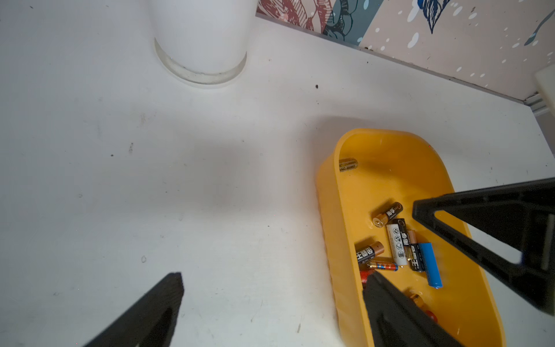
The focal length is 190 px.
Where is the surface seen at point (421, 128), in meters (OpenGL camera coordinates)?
(0.274, 0.074, -0.365)

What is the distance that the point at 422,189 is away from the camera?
0.899 ft

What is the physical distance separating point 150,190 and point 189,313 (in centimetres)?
12.1

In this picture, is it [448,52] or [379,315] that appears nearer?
[379,315]

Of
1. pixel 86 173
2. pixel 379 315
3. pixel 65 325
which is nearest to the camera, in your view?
pixel 379 315

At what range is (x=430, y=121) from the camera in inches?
14.91

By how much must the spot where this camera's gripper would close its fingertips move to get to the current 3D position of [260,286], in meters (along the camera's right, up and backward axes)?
(-0.016, -0.065, -0.112)

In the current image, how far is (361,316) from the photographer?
0.169 metres

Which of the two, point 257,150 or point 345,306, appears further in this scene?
point 257,150

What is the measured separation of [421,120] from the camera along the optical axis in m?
0.373

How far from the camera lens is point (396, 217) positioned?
282 millimetres

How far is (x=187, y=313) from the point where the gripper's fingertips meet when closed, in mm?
142

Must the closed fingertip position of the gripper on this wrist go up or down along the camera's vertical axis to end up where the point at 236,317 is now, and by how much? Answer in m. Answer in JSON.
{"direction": "down", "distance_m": 0.086}

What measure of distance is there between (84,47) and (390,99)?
46.9 centimetres

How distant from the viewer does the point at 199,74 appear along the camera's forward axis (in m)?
0.243

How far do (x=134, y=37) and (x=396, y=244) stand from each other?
16.98 inches

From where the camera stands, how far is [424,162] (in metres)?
0.267

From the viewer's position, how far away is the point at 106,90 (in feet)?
0.746

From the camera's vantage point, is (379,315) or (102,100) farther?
(102,100)

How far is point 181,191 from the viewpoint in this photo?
0.215m

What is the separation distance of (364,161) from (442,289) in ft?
0.582

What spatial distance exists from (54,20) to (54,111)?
0.123 m

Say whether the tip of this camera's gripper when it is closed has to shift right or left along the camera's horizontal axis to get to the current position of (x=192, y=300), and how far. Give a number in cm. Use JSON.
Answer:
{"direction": "left", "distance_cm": 7.9}

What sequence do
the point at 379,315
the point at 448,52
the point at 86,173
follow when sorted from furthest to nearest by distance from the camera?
the point at 448,52, the point at 86,173, the point at 379,315

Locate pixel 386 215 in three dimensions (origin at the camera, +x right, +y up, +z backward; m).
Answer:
(0.154, -0.058, -0.268)

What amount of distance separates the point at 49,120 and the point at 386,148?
398 millimetres

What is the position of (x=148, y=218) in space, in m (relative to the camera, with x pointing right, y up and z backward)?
(-0.129, -0.046, -0.198)
